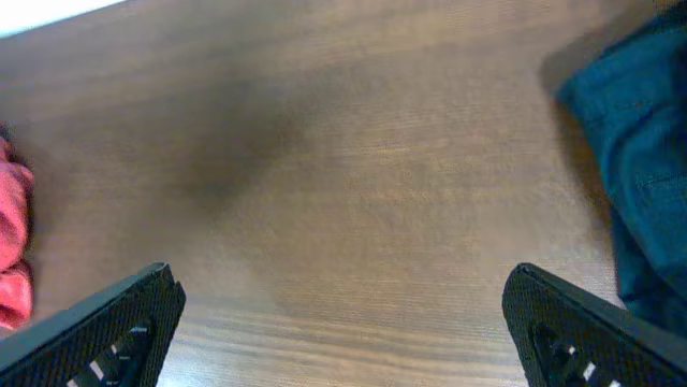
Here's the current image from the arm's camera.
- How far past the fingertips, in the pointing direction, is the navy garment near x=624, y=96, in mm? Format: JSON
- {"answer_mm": 159}
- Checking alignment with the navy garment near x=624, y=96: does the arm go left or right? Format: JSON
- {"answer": "right"}
